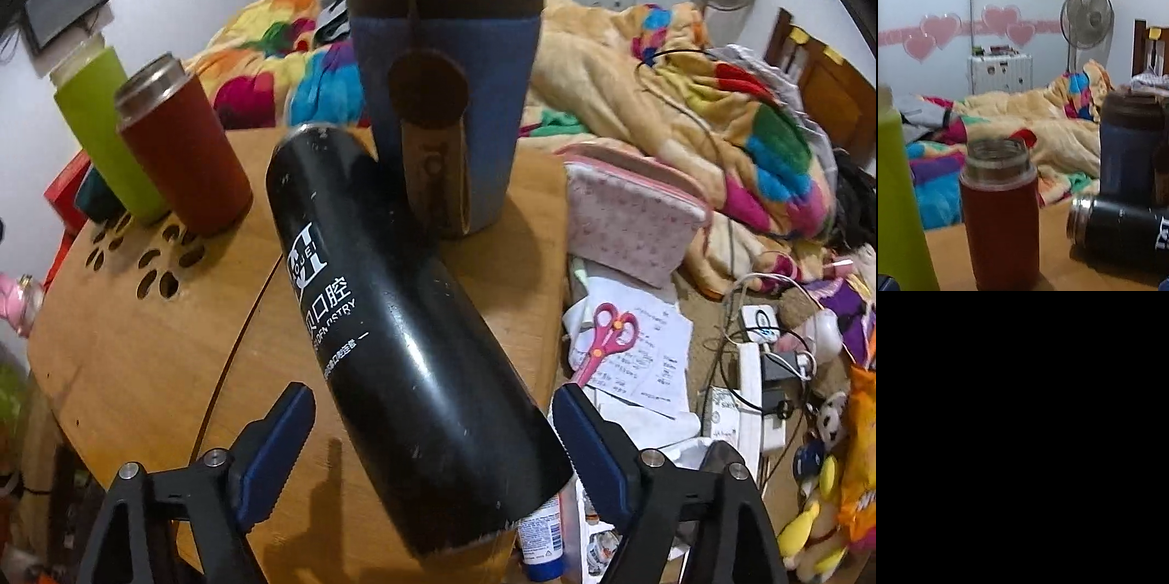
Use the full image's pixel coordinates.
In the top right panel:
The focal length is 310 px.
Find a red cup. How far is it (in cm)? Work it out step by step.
Position in the image: (1002, 222)
Endpoints: (963, 218), (1039, 215)
Apparent size = √((1039 − 963)² + (218 − 215)²) = 76 px
Actual size ≈ 5.7 cm
Distance = focal length × actual size / apparent size = 310 × 5.7 / 76 = 23.2 cm
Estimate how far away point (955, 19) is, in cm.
185.6
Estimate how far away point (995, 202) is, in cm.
21.1
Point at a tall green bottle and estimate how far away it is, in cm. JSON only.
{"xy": [879, 207], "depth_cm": 18.6}
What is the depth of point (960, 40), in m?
1.943
